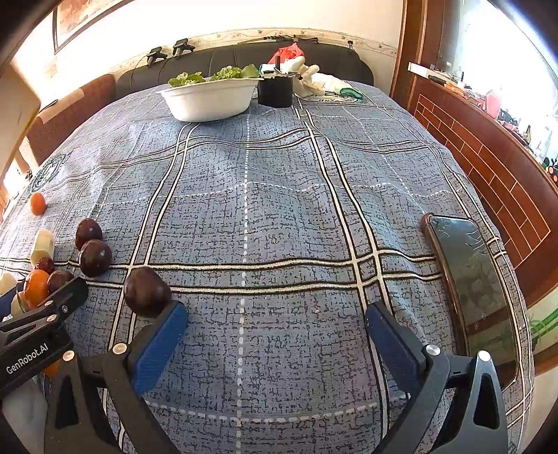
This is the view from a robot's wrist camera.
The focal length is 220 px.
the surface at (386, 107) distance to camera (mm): 301
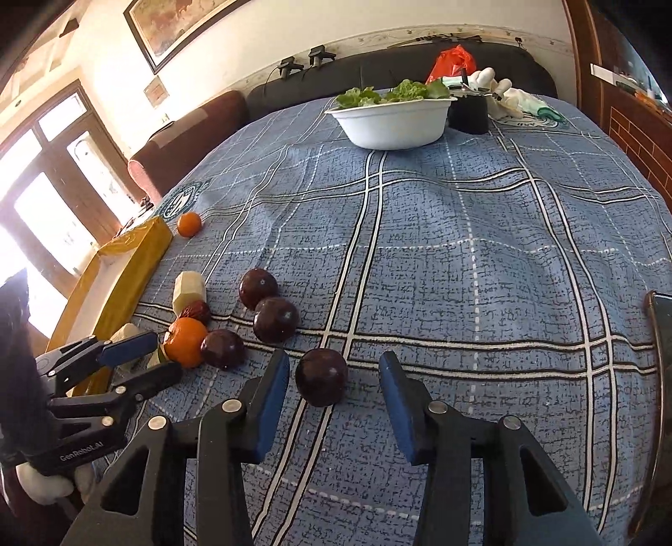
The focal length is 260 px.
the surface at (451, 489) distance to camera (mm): 39
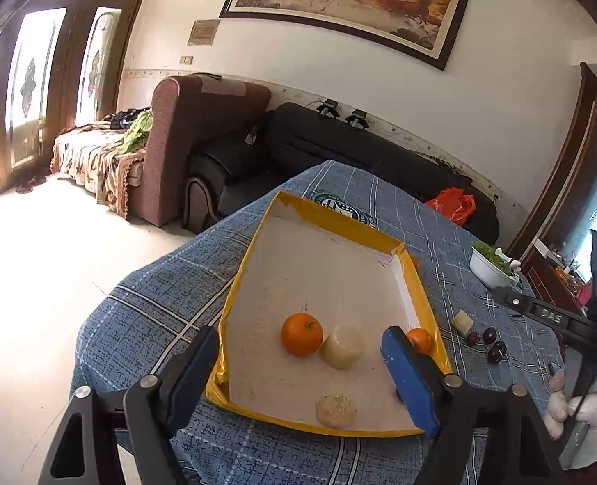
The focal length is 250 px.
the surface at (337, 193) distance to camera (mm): 603
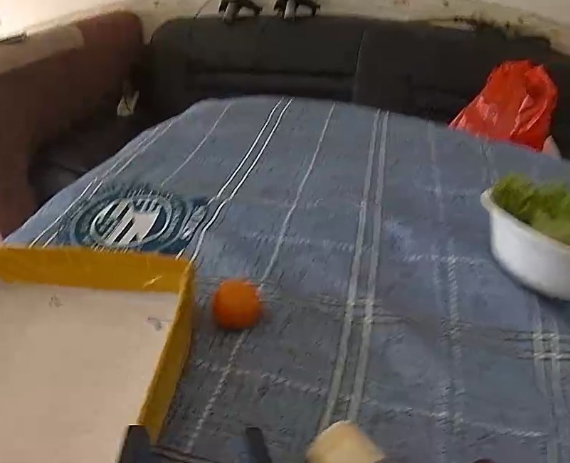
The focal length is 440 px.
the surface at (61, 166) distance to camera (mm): 1263
